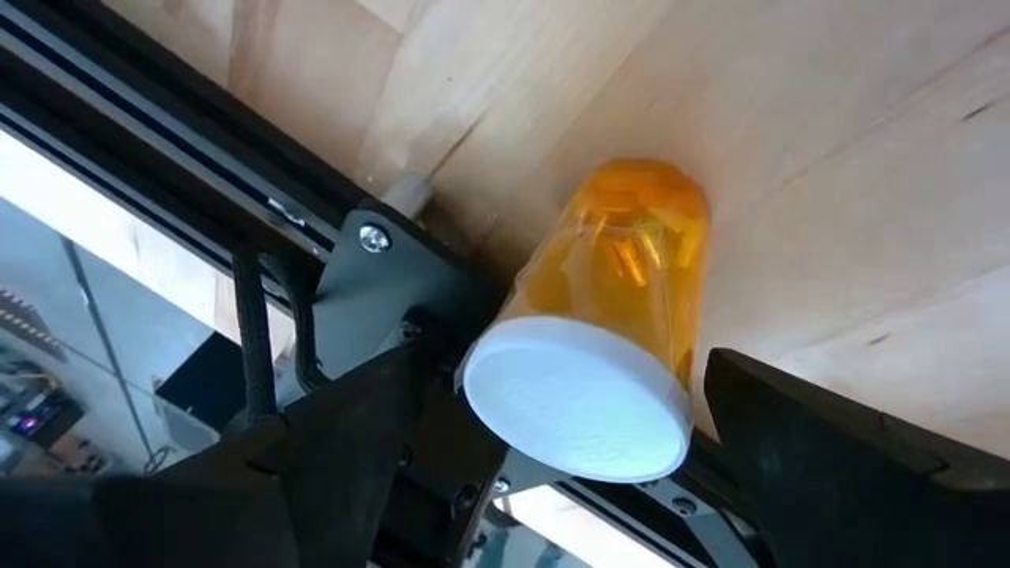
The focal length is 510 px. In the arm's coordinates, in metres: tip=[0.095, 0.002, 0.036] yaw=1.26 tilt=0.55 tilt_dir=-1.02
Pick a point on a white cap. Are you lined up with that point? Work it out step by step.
White cap: at (608, 338)
Going straight down, the gripper lands at: (616, 232)
Offset right in the picture ~ 0.010 m
Offset up in the picture ~ 0.023 m (as if seen from straight overhead; perspective puts the point's pixel below the landing spot)
Picture right, in the arm's axes = (cos(yaw), sin(yaw)) = (cos(1.26), sin(1.26)) = (0.306, 0.952)
Picture up, in the arm's axes = (-sin(yaw), cos(yaw)) = (-0.952, 0.306)
Move = offset right * picture right + offset up * picture up = 0.010 * (0.306, 0.952) + 0.023 * (-0.952, 0.306) = (-0.019, 0.017) m
Target = tip + move = (0.095, 0.002) + (-0.019, 0.017) = (0.076, 0.019) m
Distance to move = sqrt((-0.019)**2 + 0.017**2) = 0.025 m
Lined up (within 0.02 m)? 0.025 >= 0.02, so no
